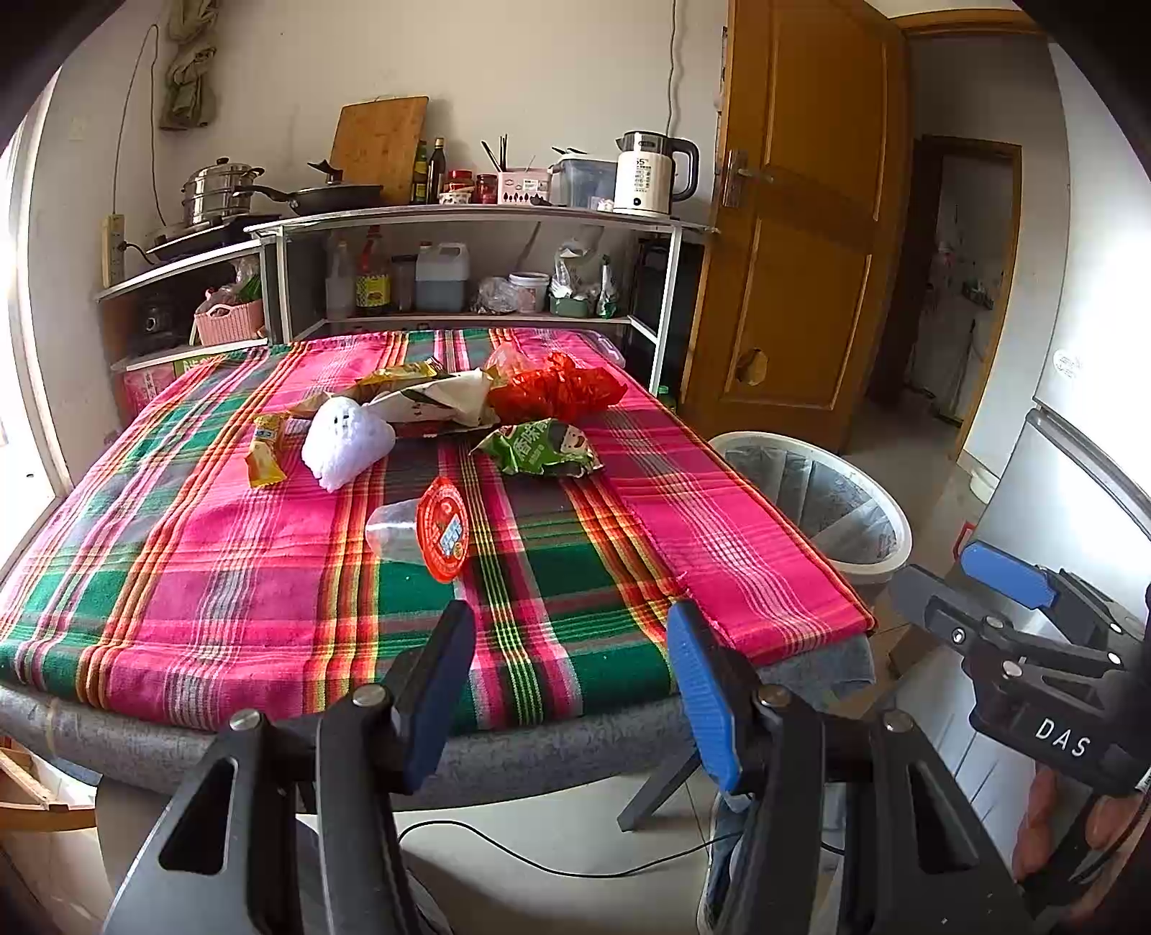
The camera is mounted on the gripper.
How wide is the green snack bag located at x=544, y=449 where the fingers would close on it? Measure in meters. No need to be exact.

About 0.04 meters.

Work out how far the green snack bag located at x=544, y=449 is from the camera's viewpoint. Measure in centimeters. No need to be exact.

Its depth is about 28 centimeters.

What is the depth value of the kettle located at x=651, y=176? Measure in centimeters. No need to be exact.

The kettle located at x=651, y=176 sits about 85 centimeters away.

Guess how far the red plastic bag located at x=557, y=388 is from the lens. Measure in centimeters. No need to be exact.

Looks like 31 centimeters.

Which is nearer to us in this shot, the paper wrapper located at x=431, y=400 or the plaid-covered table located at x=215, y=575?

Should be the plaid-covered table.

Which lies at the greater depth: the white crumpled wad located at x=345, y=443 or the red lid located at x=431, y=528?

It's the white crumpled wad.

